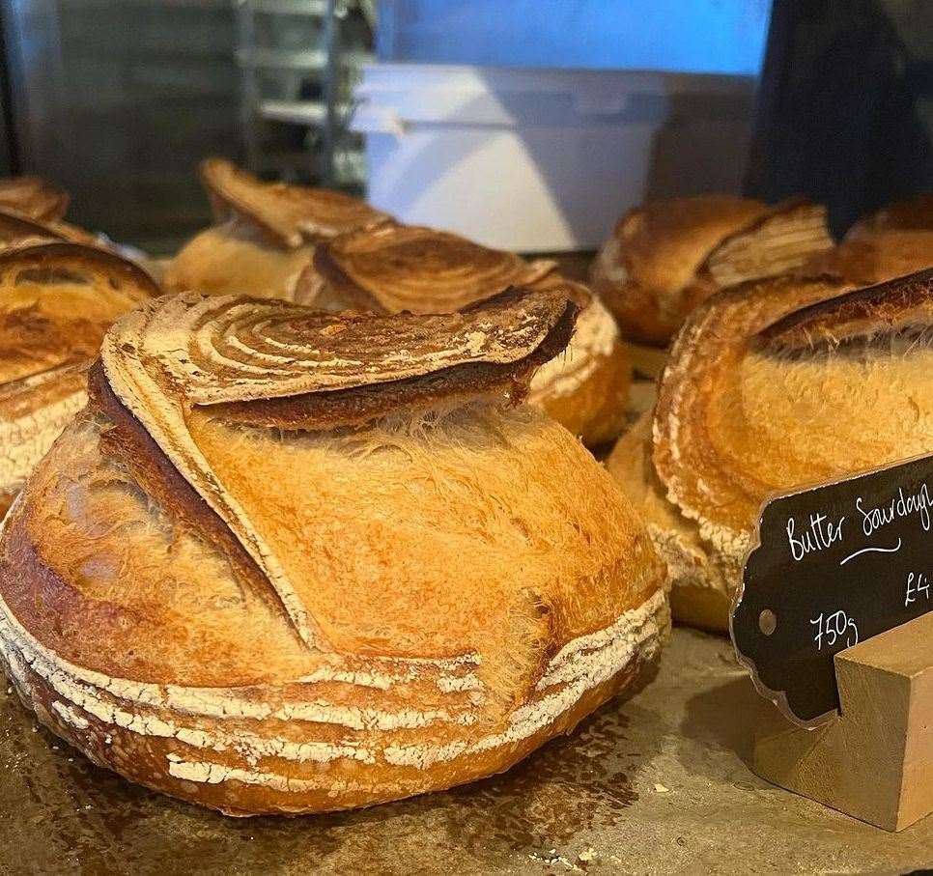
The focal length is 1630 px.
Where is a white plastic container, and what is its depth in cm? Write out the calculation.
Pixel: (545, 148)
Edge pixels: (368, 151), (748, 139)
Span in pixels = √((748 - 368)² + (151 - 139)²) = 380 px
True span ≈ 56.0 cm
Depth = focal length × true span / span in pixels = 1630 × 56.0 / 380 = 240.2 cm
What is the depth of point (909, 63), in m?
2.140
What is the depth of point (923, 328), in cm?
159.6
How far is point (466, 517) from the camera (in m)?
1.454
